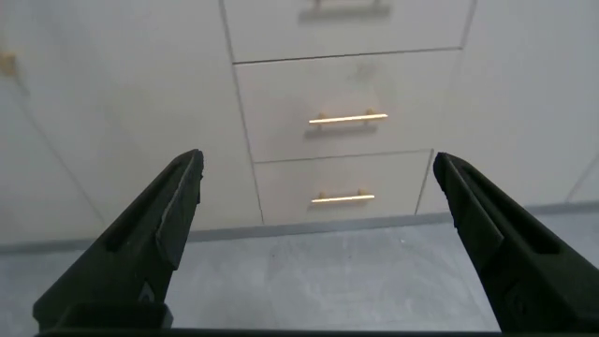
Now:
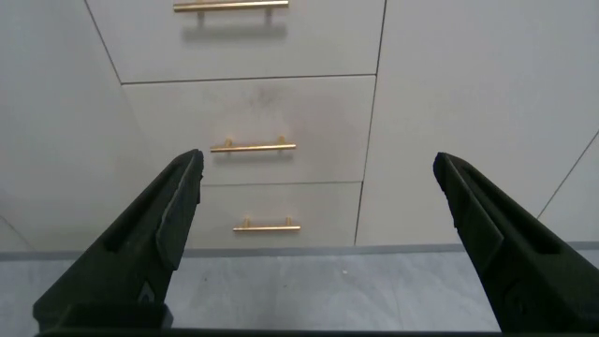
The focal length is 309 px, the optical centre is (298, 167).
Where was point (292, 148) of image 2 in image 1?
[379, 118]
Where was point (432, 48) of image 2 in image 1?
[511, 21]
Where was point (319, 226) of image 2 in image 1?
[386, 196]
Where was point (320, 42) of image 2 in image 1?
[418, 19]
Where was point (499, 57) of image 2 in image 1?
[567, 26]
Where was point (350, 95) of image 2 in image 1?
[436, 66]
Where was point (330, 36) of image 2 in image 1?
[428, 13]
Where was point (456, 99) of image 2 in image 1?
[525, 67]
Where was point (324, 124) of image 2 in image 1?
[409, 94]
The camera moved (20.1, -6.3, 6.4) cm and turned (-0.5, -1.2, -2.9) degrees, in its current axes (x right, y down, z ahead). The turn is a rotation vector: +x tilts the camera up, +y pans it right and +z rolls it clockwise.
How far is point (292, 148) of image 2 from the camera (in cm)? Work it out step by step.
Match in image 1: (379, 118)
Lens distortion: small
Without the rotation = (379, 118) rotated by (0.5, 1.2, 2.9) degrees = (389, 119)
Shift in x = 389 - 292 = 97 px
Pixels from centre = 389 - 298 = 91 px
Depth = (focal length * move right - pixels from centre * move ahead) / shift = (309 * 20.1 - 91 * 6.4) / 97 = (6210.9 - 582.4) / 97 = 5628.5 / 97 = 58.0 cm
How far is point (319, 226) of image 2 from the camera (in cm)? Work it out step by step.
Match in image 1: (386, 196)
Lens distortion: small
Without the rotation = (386, 196) rotated by (0.5, 1.2, 2.9) degrees = (391, 198)
Shift in x = 391 - 319 = 72 px
Pixels from centre = 391 - 298 = 93 px
Depth = (focal length * move right - pixels from centre * move ahead) / shift = (309 * 20.1 - 93 * 6.4) / 72 = (6210.9 - 595.2) / 72 = 5615.7 / 72 = 78.0 cm
